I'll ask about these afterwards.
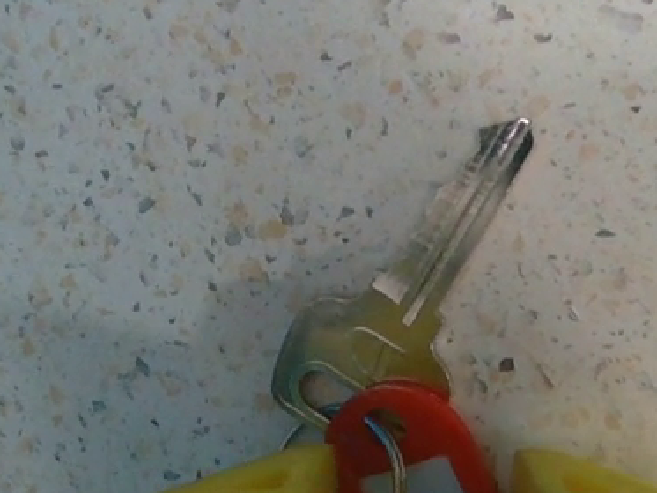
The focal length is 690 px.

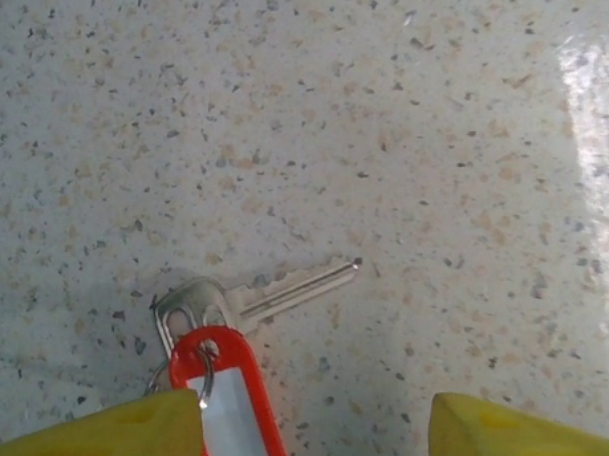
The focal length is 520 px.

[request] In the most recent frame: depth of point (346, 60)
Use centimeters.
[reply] Roughly 13.7 cm.
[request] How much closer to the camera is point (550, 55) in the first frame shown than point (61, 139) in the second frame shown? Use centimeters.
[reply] 6.0 cm.
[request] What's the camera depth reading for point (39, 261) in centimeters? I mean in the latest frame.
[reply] Roughly 14.1 cm.
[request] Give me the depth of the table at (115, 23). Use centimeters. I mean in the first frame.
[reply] Roughly 11.0 cm.
